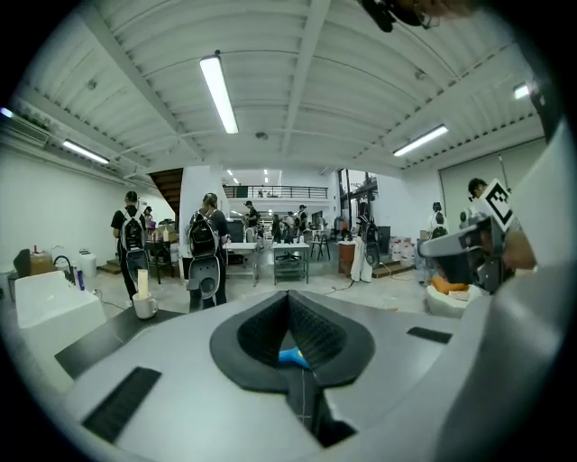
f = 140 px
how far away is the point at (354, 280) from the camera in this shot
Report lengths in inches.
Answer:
94 inches
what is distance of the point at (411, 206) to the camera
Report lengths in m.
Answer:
3.13 meters
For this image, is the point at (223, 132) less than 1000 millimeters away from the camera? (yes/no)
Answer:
no
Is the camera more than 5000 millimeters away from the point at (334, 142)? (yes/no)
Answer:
no
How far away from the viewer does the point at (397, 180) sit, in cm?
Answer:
358 centimeters
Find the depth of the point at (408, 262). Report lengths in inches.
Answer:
102 inches
